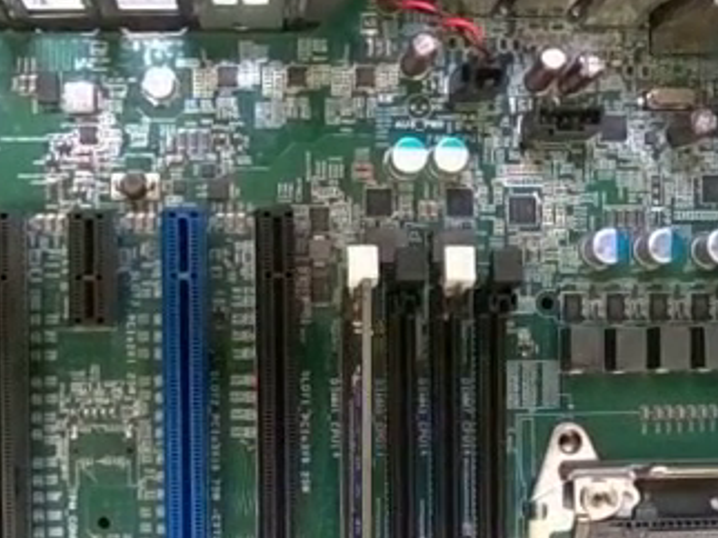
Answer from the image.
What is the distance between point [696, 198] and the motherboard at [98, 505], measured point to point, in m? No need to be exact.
0.16
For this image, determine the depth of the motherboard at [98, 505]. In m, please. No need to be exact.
0.19
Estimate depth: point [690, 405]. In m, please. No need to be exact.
0.21
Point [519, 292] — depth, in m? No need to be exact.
0.21
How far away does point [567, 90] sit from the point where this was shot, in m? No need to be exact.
0.21
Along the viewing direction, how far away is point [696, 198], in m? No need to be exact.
0.21
